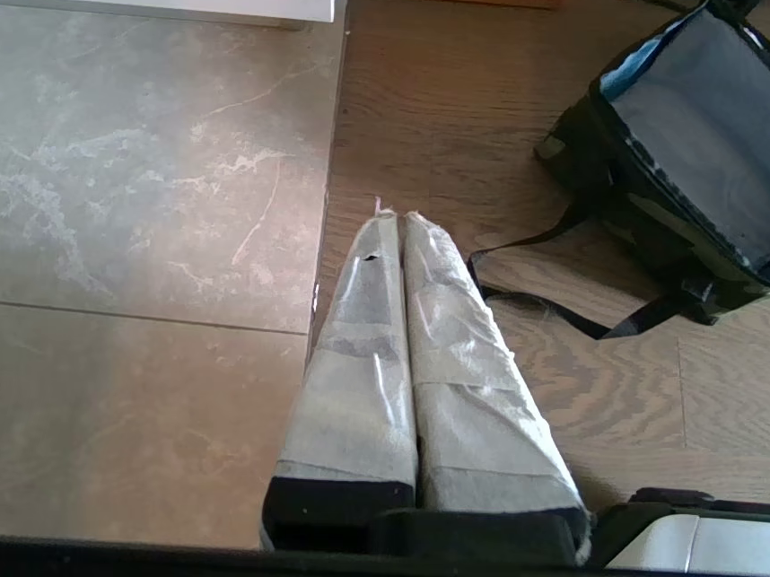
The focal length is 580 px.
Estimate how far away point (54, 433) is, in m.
0.650
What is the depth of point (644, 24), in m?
0.844
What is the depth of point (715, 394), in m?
0.685
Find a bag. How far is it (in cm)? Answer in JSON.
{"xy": [704, 152], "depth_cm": 76.0}
